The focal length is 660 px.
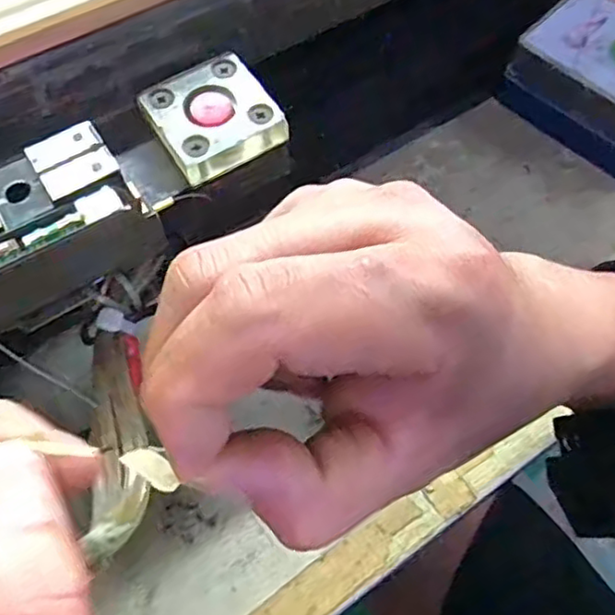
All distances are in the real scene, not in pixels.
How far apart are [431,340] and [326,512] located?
4.8cm

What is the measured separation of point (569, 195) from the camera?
1.265ft

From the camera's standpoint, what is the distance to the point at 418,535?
312 millimetres

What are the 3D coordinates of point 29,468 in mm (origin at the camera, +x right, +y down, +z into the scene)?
(-56, 32, 138)

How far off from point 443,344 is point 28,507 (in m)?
0.088

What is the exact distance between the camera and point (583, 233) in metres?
0.379

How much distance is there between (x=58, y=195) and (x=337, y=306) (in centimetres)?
11.4

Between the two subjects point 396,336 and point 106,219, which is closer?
point 396,336

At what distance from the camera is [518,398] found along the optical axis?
0.172 metres

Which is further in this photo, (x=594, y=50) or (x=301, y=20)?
(x=594, y=50)

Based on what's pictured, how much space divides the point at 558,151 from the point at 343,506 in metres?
0.313

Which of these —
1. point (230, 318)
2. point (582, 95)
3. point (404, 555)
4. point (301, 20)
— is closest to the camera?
point (230, 318)

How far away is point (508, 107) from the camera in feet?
1.333

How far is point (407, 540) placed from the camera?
311 millimetres

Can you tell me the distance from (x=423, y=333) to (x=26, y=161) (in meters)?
0.142

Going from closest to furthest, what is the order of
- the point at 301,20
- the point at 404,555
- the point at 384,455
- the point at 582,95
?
the point at 384,455
the point at 301,20
the point at 404,555
the point at 582,95

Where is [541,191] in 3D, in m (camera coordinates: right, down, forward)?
(0.143, -0.071, 0.389)

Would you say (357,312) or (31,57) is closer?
(357,312)

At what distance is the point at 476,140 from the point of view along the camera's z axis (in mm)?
396

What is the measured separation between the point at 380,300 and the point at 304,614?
214 millimetres

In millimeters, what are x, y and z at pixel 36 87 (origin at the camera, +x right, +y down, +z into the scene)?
(-92, -75, 221)

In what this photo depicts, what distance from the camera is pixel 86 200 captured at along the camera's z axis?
0.201 meters

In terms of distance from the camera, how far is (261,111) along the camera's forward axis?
9.04 inches
